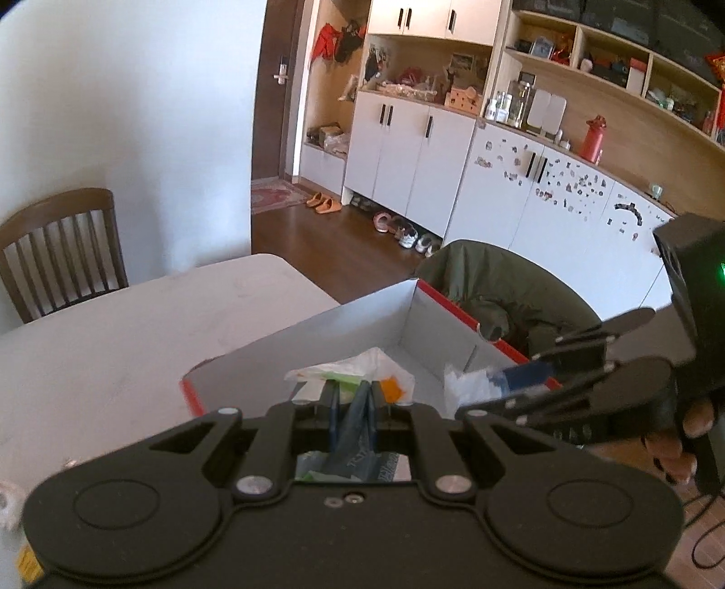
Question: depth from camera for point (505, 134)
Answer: 150 centimeters

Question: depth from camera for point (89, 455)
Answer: 24 centimeters

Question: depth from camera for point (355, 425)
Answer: 13 centimeters

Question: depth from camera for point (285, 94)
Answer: 252 centimeters

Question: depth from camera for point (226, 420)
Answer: 9 centimeters

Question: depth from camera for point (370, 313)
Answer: 38 centimeters

